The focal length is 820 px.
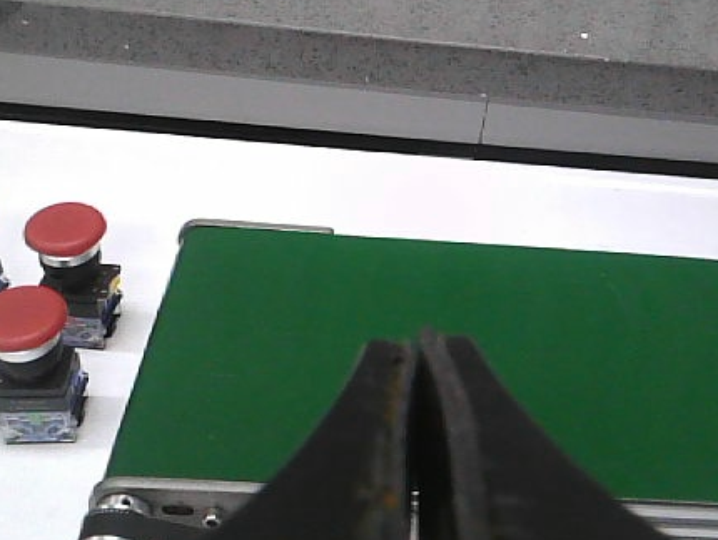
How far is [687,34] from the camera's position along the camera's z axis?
583 millimetres

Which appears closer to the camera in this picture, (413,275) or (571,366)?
(571,366)

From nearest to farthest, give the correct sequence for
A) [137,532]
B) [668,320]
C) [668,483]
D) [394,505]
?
1. [394,505]
2. [137,532]
3. [668,483]
4. [668,320]

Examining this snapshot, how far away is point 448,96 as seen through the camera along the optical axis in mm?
584

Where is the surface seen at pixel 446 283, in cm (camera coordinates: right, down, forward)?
(4.4, 0.7, 41.2)

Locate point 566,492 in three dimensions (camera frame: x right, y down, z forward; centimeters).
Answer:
(1.9, 2.0, 7.6)

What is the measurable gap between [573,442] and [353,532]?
296mm

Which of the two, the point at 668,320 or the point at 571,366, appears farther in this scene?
the point at 668,320

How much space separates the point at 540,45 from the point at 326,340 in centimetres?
29.3

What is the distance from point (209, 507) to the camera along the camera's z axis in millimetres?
326

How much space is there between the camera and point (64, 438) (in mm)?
413

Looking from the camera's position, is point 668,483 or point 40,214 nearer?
point 668,483

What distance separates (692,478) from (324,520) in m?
0.305

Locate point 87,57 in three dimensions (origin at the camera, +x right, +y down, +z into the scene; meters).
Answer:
(-0.190, -0.149, 0.582)

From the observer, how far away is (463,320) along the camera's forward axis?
39.5 cm

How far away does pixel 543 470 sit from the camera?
0.081m

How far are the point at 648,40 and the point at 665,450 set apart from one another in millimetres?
341

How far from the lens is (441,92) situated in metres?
0.580

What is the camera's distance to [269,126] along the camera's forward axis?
0.618m

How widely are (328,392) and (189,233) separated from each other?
0.124 meters

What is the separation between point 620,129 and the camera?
59.7 cm

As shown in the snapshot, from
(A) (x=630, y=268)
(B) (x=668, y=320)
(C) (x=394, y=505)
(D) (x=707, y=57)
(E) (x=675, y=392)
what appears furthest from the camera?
(D) (x=707, y=57)

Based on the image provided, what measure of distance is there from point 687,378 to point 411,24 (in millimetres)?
315
